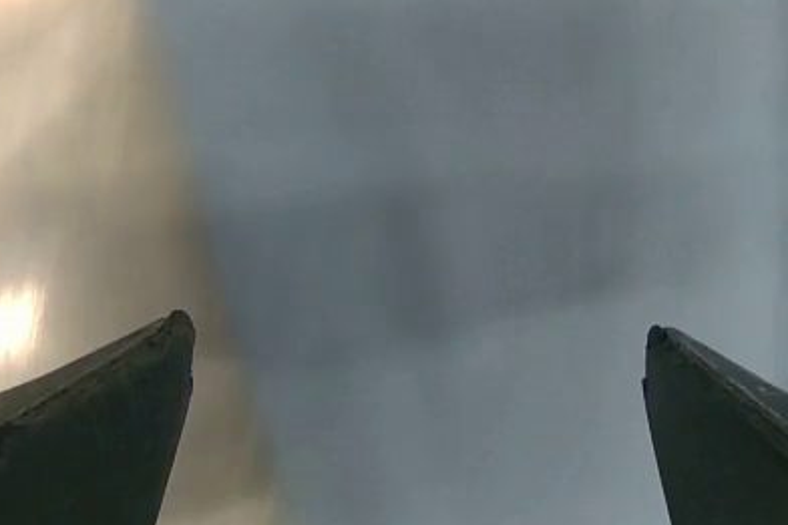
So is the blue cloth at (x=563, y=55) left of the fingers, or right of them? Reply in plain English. To line up with the blue cloth, the gripper must shift right.
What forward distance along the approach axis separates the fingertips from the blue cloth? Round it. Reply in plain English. The gripper's remaining advance to be level with the blue cloth is 9 centimetres.
